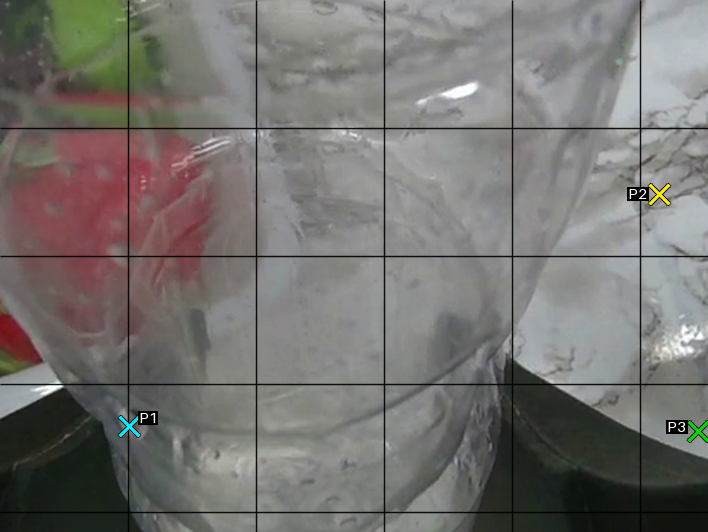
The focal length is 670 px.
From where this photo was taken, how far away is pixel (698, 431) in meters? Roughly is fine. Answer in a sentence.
Seen from the camera, pixel (698, 431) lies at a depth of 0.34m.
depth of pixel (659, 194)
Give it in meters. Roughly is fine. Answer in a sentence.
Pixel (659, 194) appears at a camera distance of 0.39m.
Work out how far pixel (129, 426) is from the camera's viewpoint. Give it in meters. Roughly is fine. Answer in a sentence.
Along the camera's viewing axis, pixel (129, 426) is 0.10m out.
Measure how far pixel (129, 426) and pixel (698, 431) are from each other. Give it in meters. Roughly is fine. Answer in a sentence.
Between pixel (129, 426) and pixel (698, 431), the distance is 0.33m.
